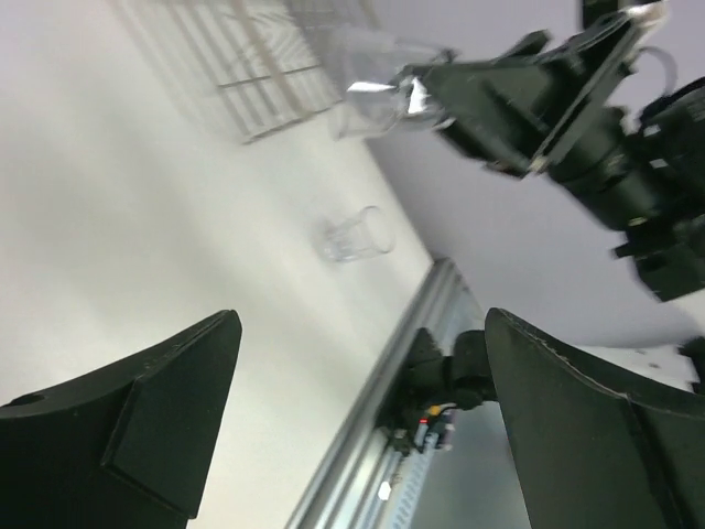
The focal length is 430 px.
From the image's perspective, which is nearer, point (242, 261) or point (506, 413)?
point (506, 413)

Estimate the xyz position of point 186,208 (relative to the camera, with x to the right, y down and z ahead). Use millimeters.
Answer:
(-164, -54, 410)

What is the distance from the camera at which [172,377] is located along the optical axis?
9.9 centimetres

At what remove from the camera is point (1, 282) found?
28.1 cm

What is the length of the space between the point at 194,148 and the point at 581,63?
354mm

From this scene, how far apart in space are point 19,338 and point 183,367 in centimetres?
25.2

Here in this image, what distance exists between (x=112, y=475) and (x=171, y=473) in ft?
0.08

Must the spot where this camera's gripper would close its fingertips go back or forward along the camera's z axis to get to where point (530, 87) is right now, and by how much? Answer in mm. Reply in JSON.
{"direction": "forward", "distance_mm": 100}

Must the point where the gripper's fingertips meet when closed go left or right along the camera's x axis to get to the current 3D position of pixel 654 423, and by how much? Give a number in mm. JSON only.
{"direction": "right", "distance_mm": 42}

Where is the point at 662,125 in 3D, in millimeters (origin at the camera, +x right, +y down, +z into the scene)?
(201, -93, 281)

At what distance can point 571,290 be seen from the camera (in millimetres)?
781

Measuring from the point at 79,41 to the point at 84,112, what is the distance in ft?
0.24

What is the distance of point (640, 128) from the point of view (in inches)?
11.75

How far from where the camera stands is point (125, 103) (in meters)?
0.39

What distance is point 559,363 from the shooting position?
3.67 inches

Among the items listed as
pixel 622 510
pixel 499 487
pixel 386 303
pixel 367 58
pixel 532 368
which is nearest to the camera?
pixel 622 510

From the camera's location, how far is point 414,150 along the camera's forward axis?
2.475 ft

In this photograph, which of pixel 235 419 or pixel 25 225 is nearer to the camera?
pixel 25 225

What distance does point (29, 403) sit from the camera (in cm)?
7.1

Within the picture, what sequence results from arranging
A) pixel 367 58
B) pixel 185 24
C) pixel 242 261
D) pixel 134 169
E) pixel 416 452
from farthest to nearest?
pixel 416 452, pixel 185 24, pixel 242 261, pixel 134 169, pixel 367 58

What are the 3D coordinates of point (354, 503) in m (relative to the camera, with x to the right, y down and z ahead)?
(-0.004, 0.257, 0.462)

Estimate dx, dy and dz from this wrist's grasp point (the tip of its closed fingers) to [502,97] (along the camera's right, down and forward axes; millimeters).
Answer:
(83, -116, 98)

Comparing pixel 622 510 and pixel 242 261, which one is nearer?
pixel 622 510

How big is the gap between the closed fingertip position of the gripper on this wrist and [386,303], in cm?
48.5

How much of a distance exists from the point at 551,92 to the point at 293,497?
40.0 cm

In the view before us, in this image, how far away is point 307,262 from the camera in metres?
0.52

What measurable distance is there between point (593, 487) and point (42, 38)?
1.534 ft
